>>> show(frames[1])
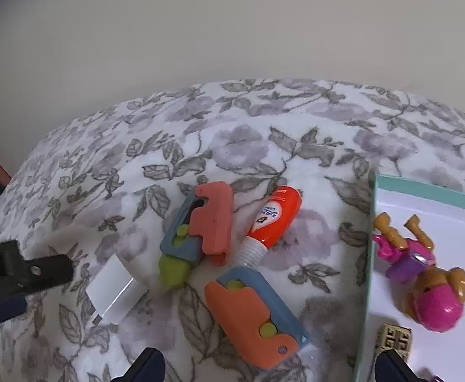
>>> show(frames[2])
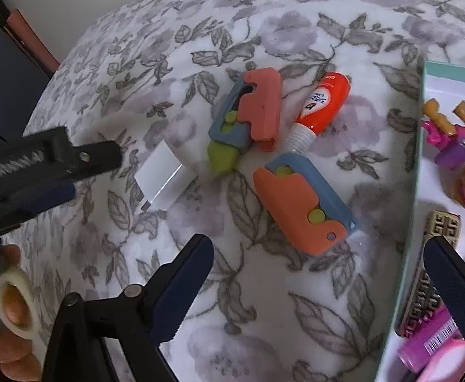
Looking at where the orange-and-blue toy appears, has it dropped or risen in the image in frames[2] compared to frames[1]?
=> Risen
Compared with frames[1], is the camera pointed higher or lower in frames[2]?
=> Lower
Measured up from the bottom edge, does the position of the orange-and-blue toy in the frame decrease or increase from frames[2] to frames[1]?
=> Decrease
